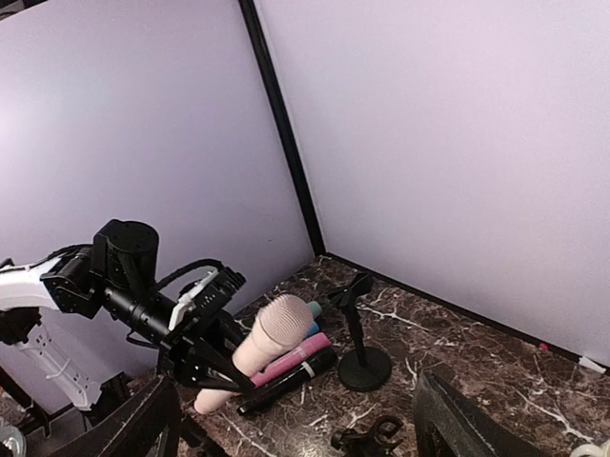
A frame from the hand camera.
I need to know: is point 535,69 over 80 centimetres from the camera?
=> No.
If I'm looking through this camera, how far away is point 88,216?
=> I'd say 64.4 centimetres.
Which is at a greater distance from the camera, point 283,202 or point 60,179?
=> Point 283,202 is more distant.
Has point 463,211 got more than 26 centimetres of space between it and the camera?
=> Yes.
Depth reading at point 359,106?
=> Roughly 66.6 centimetres.
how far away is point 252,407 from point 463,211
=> Somewhere around 56.9 centimetres.
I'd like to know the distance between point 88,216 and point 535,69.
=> It comes to 89.9 centimetres.
